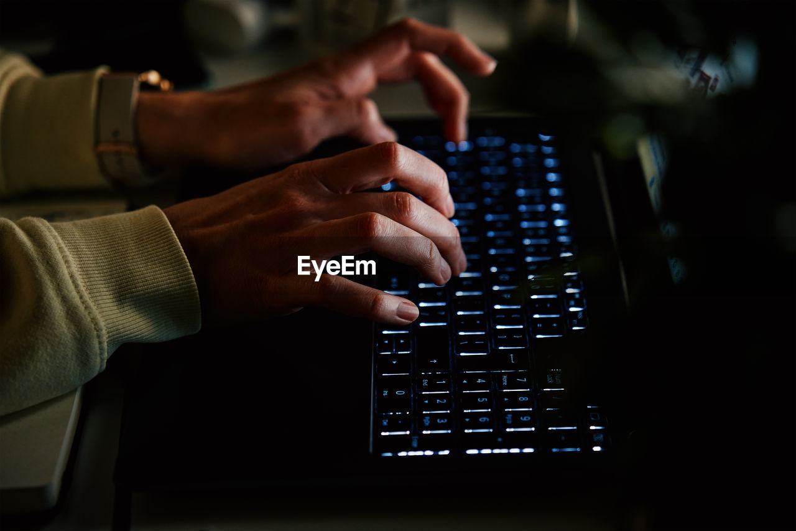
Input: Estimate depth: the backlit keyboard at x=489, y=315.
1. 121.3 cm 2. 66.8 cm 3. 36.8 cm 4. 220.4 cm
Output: 2.
